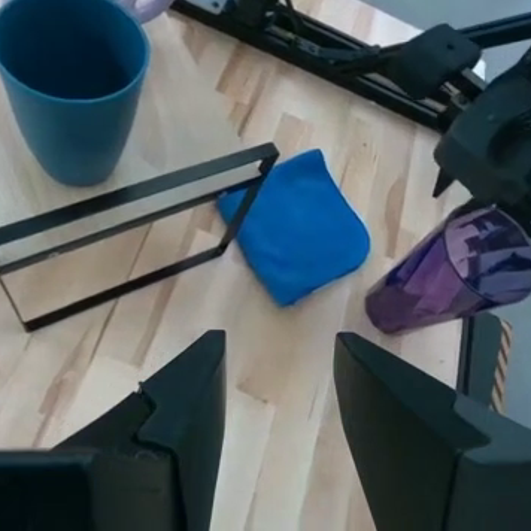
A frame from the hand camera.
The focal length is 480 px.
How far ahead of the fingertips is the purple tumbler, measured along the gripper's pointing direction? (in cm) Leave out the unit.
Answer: 26.9
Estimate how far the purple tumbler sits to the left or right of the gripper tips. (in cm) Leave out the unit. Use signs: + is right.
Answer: 16.6
